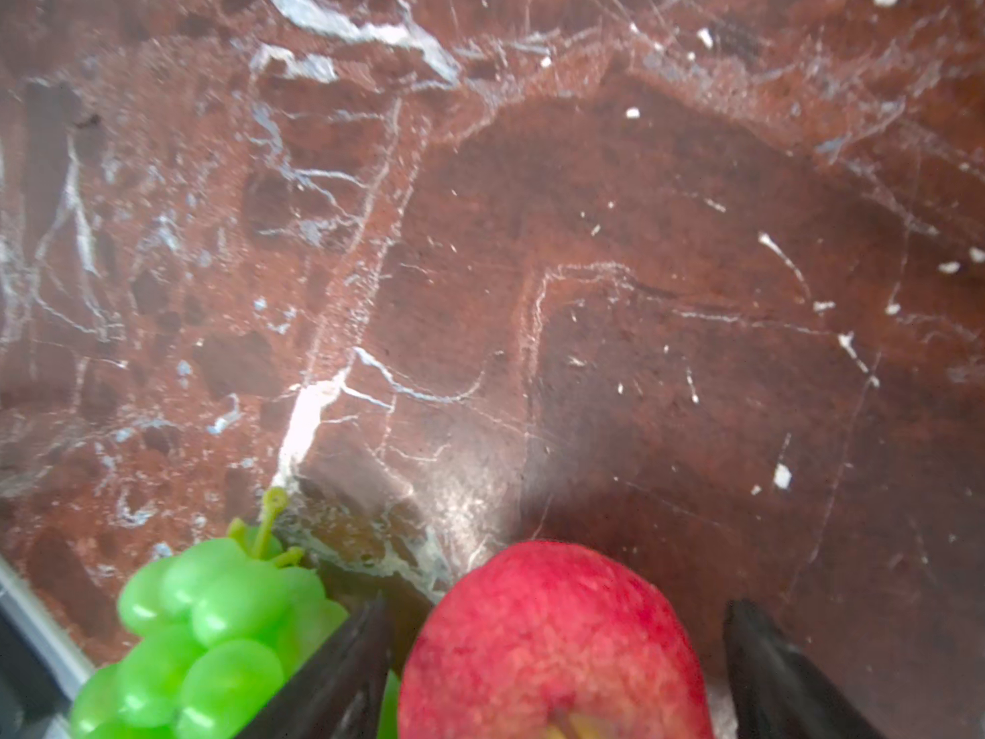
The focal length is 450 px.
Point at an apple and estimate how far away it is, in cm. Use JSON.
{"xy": [551, 664], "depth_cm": 7.5}
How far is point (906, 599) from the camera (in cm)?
10.3
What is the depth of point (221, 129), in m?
0.162
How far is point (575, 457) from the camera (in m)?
0.124
